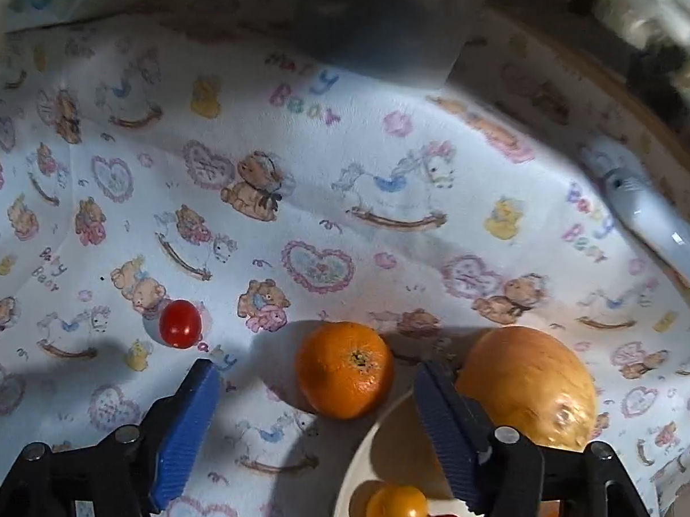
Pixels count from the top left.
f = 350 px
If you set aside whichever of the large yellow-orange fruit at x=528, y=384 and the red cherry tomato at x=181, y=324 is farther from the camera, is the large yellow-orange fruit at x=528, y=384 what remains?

yes

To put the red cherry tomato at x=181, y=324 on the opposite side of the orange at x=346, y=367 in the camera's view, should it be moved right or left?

right

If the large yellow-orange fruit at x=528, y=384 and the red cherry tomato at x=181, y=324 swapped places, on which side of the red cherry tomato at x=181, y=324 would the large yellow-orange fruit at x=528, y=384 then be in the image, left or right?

left

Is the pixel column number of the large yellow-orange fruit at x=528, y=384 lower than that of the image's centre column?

no

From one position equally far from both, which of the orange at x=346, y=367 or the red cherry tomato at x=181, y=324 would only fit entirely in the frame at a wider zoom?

the orange

